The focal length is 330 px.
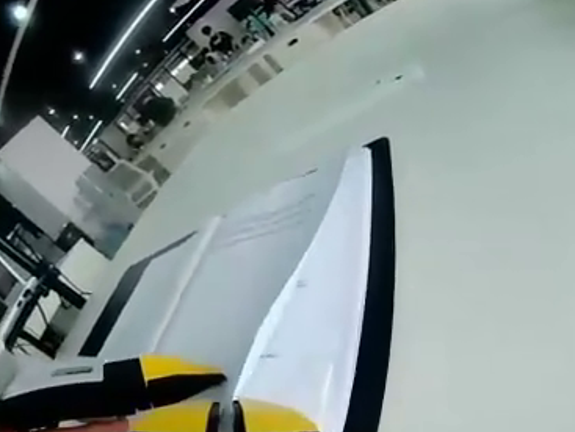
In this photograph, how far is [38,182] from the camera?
11.555 ft

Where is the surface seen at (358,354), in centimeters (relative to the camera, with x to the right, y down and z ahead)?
(3.7, 6.6, 15.0)

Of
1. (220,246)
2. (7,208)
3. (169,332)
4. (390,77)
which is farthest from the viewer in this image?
(7,208)

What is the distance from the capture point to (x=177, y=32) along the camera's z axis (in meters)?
4.81

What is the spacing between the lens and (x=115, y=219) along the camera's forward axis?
368.5 cm

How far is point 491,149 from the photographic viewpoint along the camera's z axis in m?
0.19

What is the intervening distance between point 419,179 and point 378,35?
493mm

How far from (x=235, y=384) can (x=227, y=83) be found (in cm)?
280.9

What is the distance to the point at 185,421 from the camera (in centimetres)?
8.0

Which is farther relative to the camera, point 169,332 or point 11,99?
point 11,99

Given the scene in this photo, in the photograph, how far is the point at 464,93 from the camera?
0.25 meters

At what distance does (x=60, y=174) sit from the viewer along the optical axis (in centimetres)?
379.2

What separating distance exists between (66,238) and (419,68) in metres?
4.83

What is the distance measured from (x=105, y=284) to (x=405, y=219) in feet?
2.00

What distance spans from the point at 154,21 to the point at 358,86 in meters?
5.58

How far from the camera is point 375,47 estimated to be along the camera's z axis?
0.52 meters

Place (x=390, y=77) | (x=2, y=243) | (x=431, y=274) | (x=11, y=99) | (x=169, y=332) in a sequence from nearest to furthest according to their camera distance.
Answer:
(x=431, y=274)
(x=169, y=332)
(x=390, y=77)
(x=2, y=243)
(x=11, y=99)

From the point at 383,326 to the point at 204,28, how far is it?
19.072ft

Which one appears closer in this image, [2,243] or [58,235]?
[2,243]

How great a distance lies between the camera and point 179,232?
1.604 feet

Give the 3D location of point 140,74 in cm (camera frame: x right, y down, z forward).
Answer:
(-230.4, -245.8, 478.4)

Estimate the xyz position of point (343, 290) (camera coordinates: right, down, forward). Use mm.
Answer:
(33, 41, 183)

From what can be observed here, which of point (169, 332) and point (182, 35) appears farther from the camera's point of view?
point (182, 35)
